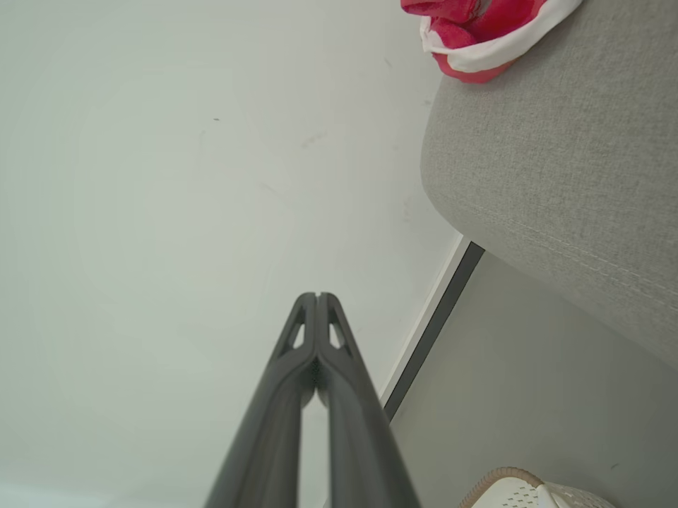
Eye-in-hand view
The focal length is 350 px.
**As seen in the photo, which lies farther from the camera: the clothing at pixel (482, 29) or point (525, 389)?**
point (525, 389)

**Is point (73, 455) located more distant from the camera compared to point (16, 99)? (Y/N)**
Y

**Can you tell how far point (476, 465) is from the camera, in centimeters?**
61.8

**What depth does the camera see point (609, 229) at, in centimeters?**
18.9

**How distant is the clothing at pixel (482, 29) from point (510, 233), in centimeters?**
15.7

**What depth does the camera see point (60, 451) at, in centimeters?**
76.0

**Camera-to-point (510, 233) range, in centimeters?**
28.0

